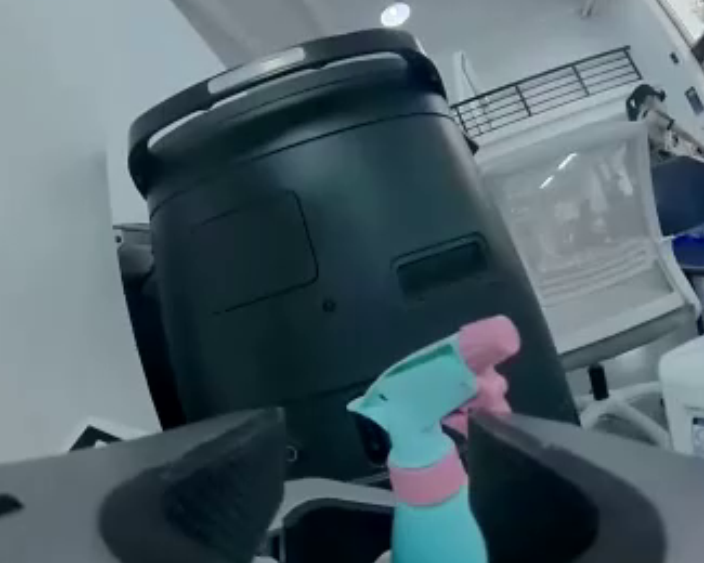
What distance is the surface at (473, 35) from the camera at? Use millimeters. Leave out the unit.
4467
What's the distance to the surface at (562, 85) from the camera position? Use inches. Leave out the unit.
175.2
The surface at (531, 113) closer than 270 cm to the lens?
No
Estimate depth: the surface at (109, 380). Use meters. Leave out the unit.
0.324
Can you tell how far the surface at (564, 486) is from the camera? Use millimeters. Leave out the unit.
51
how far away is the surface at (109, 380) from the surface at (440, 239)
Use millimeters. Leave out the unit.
424
